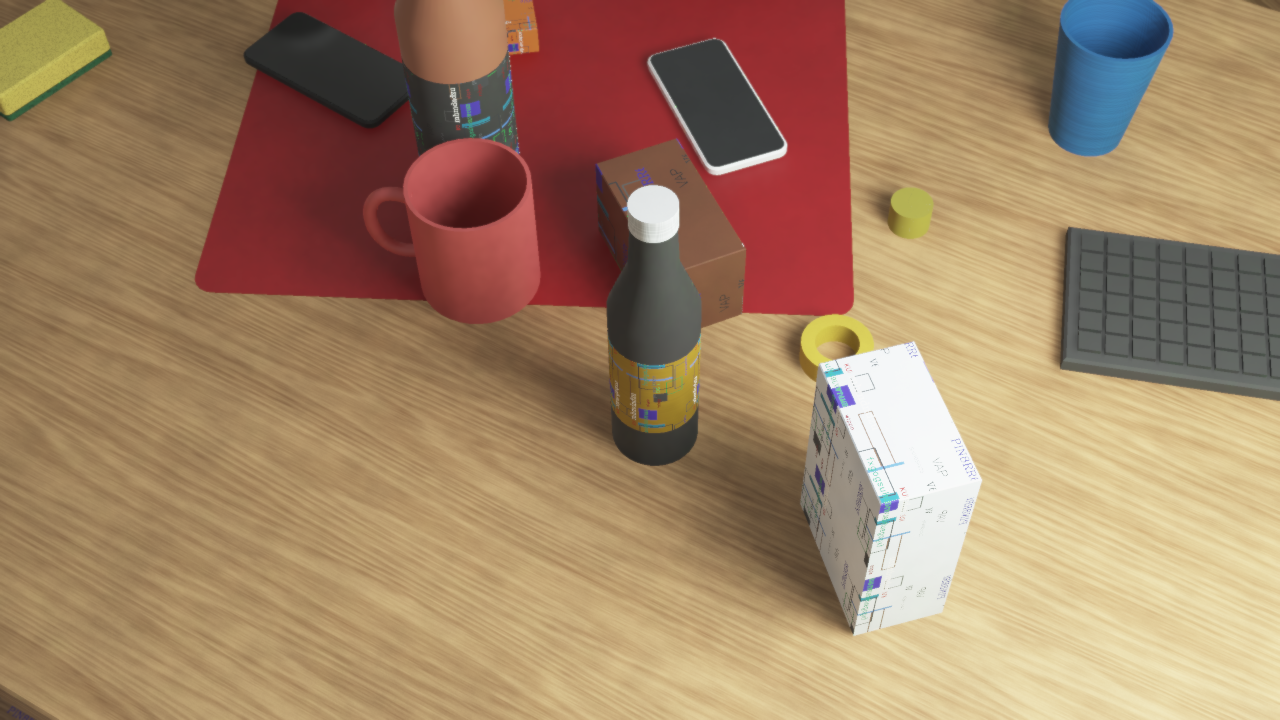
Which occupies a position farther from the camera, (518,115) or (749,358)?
(518,115)

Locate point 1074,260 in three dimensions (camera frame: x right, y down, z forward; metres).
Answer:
(0.323, -0.074, 1.160)

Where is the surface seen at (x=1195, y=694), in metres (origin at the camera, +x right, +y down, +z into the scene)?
(0.344, 0.207, 0.965)

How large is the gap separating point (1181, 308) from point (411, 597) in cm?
58.4

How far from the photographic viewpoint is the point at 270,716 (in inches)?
37.94

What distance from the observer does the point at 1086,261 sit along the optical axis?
115.6 cm

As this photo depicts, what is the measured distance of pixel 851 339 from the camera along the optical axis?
1124 millimetres

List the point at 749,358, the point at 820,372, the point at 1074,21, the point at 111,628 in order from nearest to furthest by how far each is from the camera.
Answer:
the point at 820,372 < the point at 111,628 < the point at 749,358 < the point at 1074,21

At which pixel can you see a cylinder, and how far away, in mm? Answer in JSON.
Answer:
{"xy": [910, 213], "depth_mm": 1178}

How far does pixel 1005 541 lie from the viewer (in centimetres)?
103.2

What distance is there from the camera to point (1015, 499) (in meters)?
1.05

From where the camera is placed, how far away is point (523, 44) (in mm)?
1316

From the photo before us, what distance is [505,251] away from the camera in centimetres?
109.6

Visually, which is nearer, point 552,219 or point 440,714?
point 440,714

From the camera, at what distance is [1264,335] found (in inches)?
43.93

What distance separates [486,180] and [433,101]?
0.08 meters

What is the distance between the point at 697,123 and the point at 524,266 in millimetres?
223

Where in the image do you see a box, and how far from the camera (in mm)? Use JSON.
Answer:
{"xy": [886, 487], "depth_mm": 873}

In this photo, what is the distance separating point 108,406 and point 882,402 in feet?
1.82
